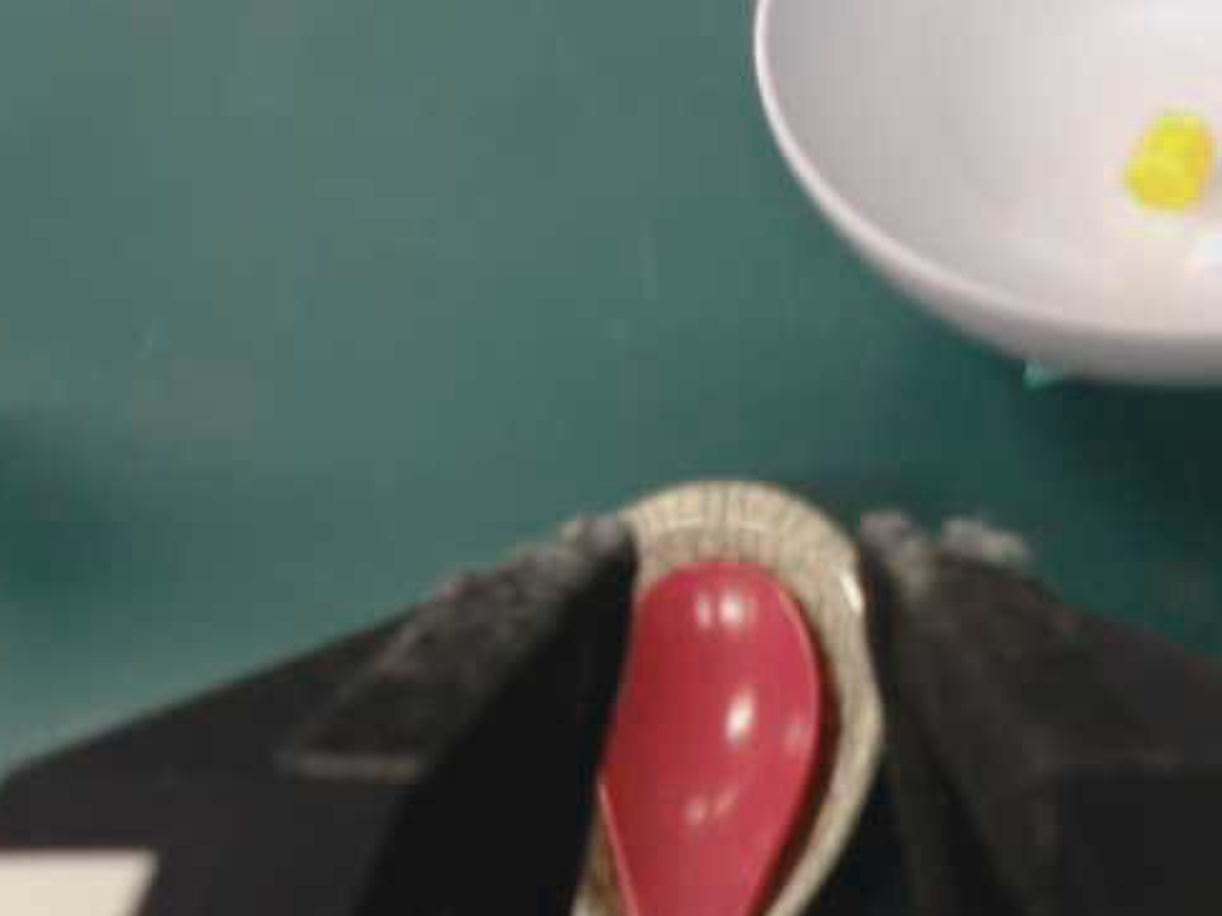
**I need to know which of the spoon and the block is farther from the camera.**
Comparing the spoon with the block, the object at greater depth is the block.

**Do you know how wide the block is (centimetres)?**
The block has a width of 1.7 centimetres.

**how far is it the spoon at (709,732) to the block at (1172,160)
(Unit: centimetres)**
Going straight from the spoon to the block covers 14.0 centimetres.

